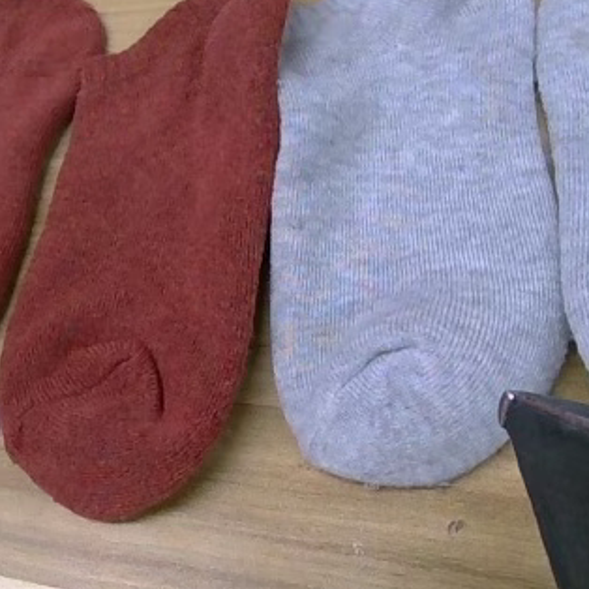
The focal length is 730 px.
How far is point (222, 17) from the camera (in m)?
0.236
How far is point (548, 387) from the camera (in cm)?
18.2
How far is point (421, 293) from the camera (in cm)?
19.1
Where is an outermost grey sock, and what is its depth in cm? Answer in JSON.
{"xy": [419, 304], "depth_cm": 19.0}
